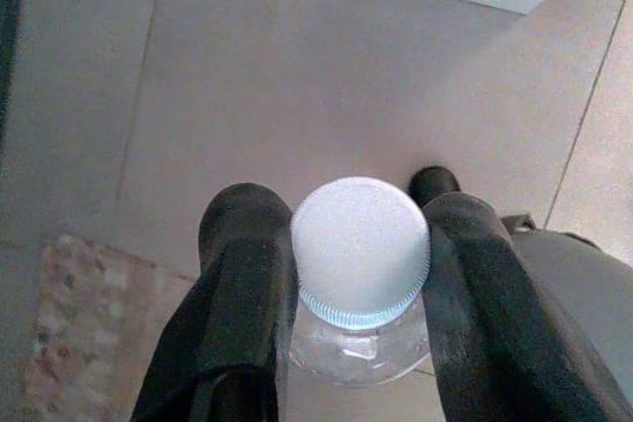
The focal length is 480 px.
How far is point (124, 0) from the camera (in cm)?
63.9
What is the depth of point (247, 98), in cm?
63.7
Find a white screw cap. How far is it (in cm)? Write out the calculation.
Location: (362, 250)
Edge pixels: (353, 178), (370, 329)
Apparent size = √((370 − 353)² + (329 − 178)²) = 152 px
True size ≈ 2.9 cm
Depth = focal length × true size ÷ apparent size = 480 × 2.9 ÷ 152 = 9.2 cm
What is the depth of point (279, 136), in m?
0.639
